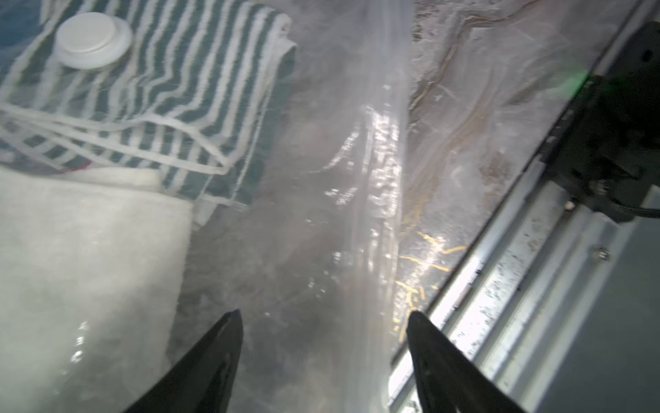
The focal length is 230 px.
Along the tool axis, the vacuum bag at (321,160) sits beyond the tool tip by 13.4 centimetres.
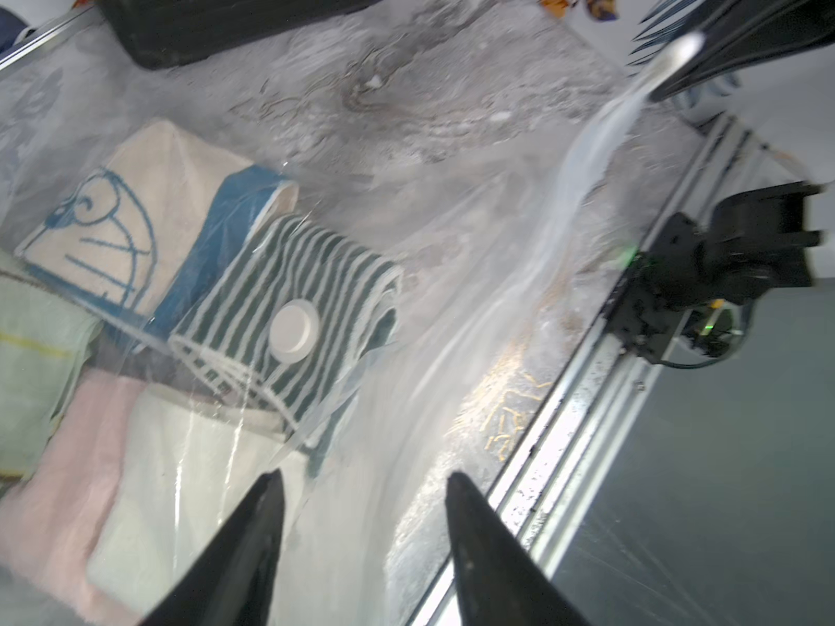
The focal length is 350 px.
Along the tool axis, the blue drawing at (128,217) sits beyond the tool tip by 31.2 centimetres.
